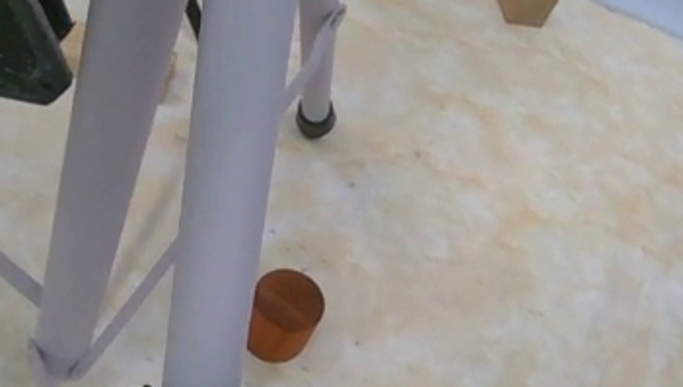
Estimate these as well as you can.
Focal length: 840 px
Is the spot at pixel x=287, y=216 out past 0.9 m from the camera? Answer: no
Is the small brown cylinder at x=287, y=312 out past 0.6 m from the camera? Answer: no
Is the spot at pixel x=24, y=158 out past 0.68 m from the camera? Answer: no
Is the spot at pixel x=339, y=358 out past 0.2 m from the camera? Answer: yes
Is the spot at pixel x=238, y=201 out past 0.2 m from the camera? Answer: no
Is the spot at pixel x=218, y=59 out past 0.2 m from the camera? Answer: no
